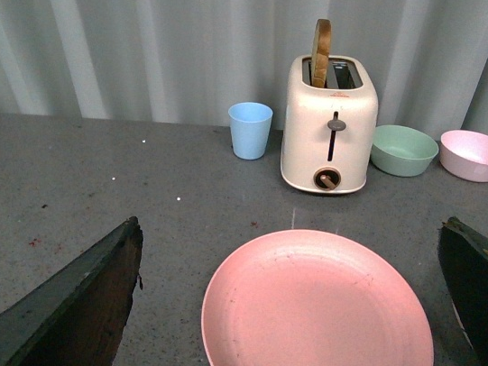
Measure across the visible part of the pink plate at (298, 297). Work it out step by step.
Physical size ≈ 22.3 cm
Edge pixels: (205, 297), (416, 297)
Size in the image = 416 - 205 = 211 px
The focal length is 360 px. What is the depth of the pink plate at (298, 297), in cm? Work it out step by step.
Depth = focal length * physical size / size in the image = 360 * 22.3 / 211 = 38.0 cm
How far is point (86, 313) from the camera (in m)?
0.07
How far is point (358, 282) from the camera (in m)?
0.42
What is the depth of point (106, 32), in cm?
69.0
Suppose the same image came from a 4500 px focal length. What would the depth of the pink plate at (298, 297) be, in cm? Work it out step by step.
Depth = focal length * physical size / size in the image = 4500 * 22.3 / 211 = 475.6 cm
